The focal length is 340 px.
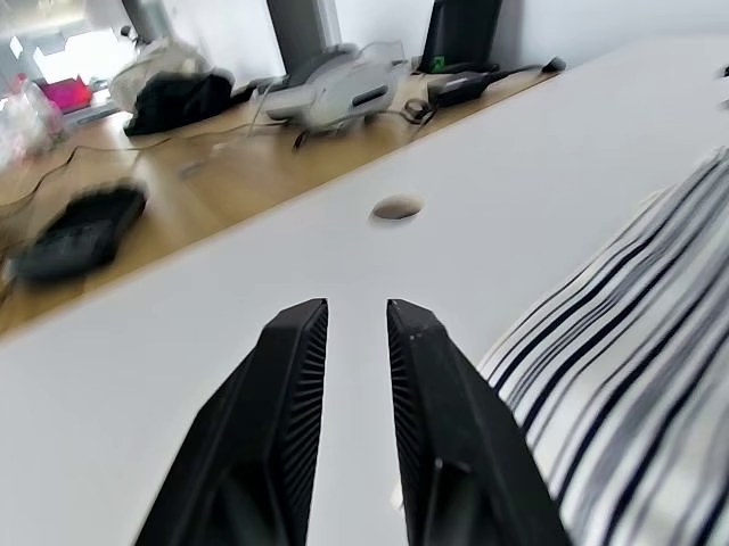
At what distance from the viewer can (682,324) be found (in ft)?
0.567

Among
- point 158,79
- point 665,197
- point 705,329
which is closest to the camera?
point 705,329

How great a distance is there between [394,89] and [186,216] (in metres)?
0.397

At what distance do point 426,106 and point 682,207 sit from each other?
467 millimetres

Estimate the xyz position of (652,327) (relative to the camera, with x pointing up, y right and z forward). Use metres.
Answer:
(-0.018, 0.145, 0.175)

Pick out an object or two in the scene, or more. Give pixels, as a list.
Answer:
- wooden desk (171, 192)

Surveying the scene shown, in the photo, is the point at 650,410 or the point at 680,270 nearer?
the point at 650,410

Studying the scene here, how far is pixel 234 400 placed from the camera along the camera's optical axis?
0.060 m

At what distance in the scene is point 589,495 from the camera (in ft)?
0.411

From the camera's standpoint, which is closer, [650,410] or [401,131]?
[650,410]

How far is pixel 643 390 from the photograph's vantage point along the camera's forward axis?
0.496 feet

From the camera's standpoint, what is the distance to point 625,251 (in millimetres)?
223

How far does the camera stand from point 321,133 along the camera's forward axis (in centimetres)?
56.7

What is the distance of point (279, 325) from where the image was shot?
0.246ft

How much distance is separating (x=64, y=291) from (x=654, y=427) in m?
0.457

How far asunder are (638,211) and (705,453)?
0.189 m

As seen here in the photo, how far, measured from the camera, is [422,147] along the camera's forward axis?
0.457 m

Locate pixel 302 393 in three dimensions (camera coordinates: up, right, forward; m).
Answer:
(-0.019, -0.012, 0.063)
